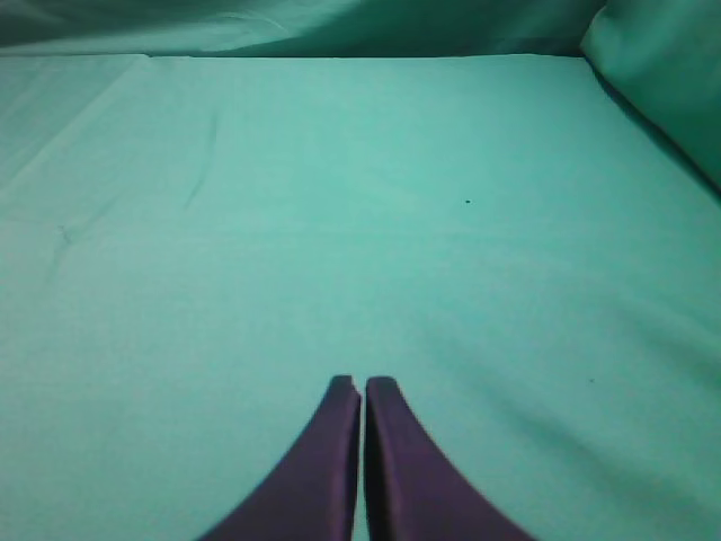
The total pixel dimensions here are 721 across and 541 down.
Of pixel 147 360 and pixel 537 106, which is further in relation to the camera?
pixel 537 106

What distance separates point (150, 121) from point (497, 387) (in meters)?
0.41

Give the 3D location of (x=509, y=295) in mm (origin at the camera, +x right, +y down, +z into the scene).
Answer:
(87, 27, 327)

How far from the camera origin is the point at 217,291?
1.107 feet

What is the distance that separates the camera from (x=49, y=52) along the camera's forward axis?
677mm

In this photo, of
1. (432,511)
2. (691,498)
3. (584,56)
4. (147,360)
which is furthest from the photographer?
(584,56)

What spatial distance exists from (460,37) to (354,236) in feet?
1.22

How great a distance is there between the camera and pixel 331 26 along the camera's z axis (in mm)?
639

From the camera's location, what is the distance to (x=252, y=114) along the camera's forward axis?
529 mm

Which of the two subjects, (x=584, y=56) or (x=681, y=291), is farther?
(x=584, y=56)

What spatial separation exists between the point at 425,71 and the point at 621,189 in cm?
26.7

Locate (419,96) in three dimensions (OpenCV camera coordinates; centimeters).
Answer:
(5.6, -15.2, 54.7)

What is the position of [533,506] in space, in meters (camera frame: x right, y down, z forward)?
(0.071, 0.107, 0.233)

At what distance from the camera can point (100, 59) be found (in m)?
0.66

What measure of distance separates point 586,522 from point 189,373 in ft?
0.65

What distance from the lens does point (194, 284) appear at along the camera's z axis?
13.51 inches

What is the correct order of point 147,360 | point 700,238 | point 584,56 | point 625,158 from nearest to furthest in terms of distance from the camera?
point 147,360 < point 700,238 < point 625,158 < point 584,56

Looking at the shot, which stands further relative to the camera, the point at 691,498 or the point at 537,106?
the point at 537,106

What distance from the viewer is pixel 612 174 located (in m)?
0.42

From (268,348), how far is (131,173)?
22.9cm

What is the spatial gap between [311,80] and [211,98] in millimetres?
105

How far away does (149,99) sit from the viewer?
56.2 centimetres

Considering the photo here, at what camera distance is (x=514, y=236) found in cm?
37.1
